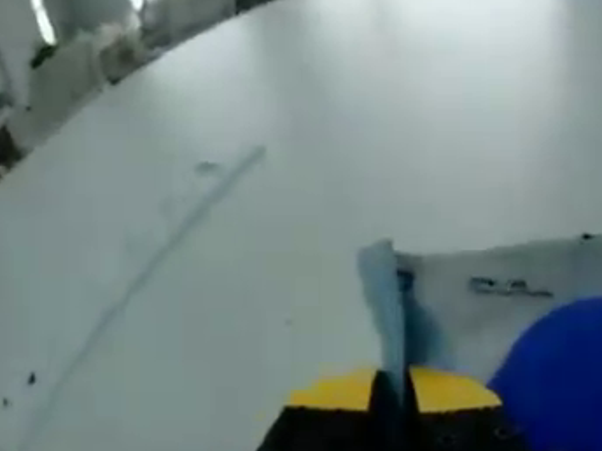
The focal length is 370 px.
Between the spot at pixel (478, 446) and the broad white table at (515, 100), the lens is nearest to the spot at pixel (478, 446).
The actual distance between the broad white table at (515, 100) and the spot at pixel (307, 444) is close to 26.7 centimetres.
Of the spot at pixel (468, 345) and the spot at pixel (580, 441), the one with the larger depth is the spot at pixel (468, 345).
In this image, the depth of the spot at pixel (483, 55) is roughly 30.7 centimetres.
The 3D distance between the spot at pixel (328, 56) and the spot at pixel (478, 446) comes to 41.6 centimetres.
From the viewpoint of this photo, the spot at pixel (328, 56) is 40.0 centimetres away.
